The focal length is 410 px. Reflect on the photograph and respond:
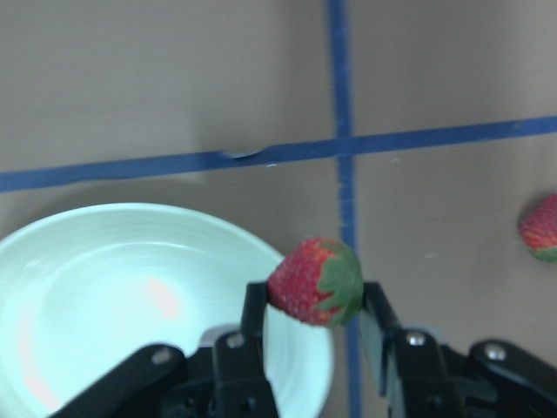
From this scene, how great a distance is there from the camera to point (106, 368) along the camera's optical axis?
233 millimetres

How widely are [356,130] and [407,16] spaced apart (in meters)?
0.060

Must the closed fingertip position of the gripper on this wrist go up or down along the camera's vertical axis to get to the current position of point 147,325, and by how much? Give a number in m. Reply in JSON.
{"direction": "down", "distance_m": 0.027}

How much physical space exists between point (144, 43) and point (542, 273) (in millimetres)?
276

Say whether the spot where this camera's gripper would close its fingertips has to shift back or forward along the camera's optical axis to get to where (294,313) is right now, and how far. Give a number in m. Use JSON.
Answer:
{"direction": "back", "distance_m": 0.019}

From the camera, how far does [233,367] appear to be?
98mm

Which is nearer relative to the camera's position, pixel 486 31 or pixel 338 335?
pixel 486 31

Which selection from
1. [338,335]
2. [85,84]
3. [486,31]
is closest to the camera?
[85,84]

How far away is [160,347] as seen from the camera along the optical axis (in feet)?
0.346

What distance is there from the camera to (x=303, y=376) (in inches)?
9.66

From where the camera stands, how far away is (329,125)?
0.213 m

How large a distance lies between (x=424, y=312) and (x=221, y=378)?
0.204 metres

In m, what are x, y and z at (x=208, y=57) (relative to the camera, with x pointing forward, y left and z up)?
(0.193, 0.037, 0.071)

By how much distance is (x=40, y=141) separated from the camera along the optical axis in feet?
0.637

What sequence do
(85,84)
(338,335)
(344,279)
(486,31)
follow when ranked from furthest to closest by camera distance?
(338,335) > (486,31) > (85,84) > (344,279)

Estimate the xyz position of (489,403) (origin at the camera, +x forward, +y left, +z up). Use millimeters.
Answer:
(98, -49, -47)

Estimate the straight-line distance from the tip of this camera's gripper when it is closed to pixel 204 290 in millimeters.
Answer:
87

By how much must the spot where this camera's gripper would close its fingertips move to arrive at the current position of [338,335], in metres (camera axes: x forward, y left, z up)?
(0.101, -0.023, -0.043)

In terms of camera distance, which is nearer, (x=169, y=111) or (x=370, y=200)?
(x=169, y=111)

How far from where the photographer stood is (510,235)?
254mm

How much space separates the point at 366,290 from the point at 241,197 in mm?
97

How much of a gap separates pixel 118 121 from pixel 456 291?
0.732 ft

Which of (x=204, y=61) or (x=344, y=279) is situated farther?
(x=204, y=61)

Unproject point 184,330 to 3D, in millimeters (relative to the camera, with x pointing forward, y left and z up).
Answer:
(233, 58, -70)

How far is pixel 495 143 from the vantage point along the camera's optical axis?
231mm

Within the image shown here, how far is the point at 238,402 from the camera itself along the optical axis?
0.080m
